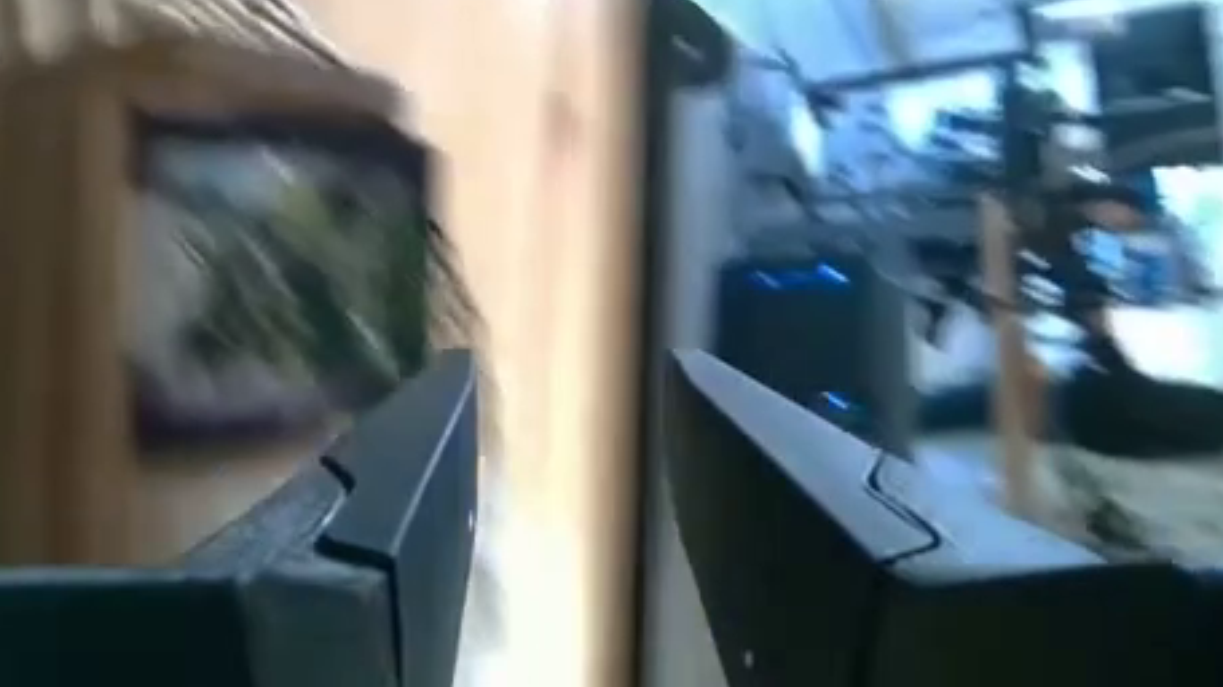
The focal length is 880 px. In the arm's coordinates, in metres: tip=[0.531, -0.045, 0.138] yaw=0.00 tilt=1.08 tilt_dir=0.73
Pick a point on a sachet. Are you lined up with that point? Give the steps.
Sachet: pixel (272, 272)
Spot straight below the gripper: (157, 410)
Offset right in the image: about 0.020 m
Offset up in the image: about 0.030 m
Image right, in the arm's axes = (cos(yaw), sin(yaw)) = (cos(0.00), sin(0.00)) = (1.000, 0.000)
Image up, in the arm's axes = (-sin(yaw), cos(yaw)) = (0.000, 1.000)
Move = offset right * image right + offset up * image up = 0.020 * (1.000, 0.000) + 0.030 * (0.000, 1.000) = (0.020, 0.030) m
Goal = tip + move = (0.531, -0.045) + (0.020, 0.030) = (0.551, -0.015) m
Length of the move = sqrt(0.020^2 + 0.030^2) = 0.036 m
Lined up (within 0.02 m)? 0.036 >= 0.02, so no
